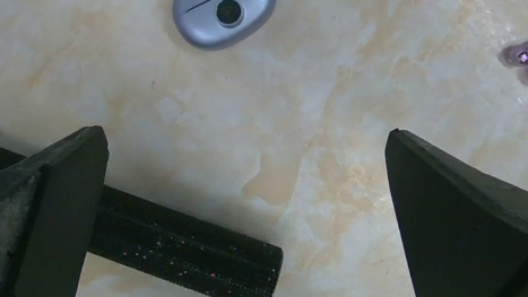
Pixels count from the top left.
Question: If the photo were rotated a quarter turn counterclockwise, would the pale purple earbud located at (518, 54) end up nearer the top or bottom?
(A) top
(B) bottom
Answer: A

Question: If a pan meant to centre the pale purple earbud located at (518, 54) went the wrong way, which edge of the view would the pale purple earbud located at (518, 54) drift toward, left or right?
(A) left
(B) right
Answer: B

